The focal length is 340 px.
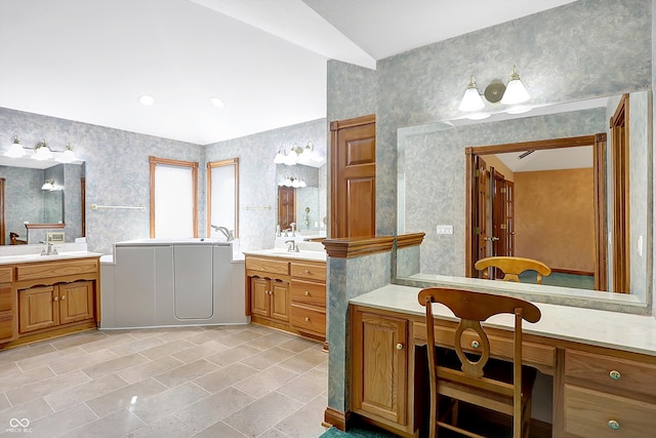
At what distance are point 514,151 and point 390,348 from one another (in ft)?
4.79

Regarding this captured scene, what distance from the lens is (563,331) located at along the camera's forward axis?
1.50 m

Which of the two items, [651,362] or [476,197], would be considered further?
[476,197]

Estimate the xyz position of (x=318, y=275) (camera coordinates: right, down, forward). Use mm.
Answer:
(-97, 564, 3434)

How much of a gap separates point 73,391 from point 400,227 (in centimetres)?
269

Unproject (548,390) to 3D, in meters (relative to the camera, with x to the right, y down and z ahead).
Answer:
(1.28, 0.99, 1.98)

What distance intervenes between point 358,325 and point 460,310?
2.31 ft

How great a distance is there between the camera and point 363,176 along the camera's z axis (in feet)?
10.3

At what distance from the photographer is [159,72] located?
3.65 metres

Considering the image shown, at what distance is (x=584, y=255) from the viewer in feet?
6.57

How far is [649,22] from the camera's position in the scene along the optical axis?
1739 millimetres

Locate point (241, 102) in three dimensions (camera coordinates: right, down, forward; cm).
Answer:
(-102, -138, 406)

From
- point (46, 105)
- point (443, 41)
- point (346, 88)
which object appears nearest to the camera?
point (443, 41)

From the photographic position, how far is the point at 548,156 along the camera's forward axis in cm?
209

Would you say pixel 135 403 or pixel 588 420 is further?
pixel 135 403

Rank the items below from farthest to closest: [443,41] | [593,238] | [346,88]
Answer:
[346,88] → [443,41] → [593,238]

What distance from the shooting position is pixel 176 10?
2.85 metres

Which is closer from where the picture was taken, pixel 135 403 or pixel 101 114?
pixel 135 403

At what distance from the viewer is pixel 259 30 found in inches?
116

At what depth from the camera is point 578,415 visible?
1.43 m

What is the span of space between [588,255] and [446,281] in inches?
32.3

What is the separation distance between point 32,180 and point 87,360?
2.31 metres

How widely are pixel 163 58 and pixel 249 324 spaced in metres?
3.02
